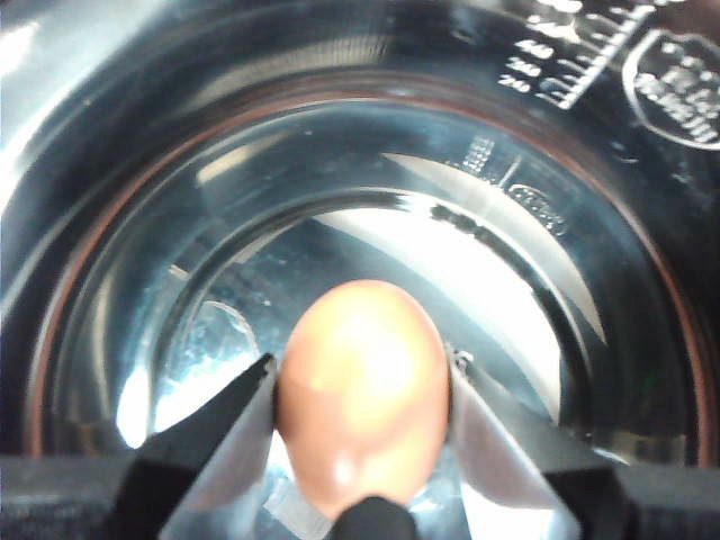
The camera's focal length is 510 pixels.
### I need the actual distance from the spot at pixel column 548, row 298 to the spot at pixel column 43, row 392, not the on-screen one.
151 millimeters.

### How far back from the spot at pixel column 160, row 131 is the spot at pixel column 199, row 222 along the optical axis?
32 millimeters.

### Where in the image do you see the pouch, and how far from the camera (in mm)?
Not in this picture.

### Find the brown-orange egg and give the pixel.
column 362, row 371

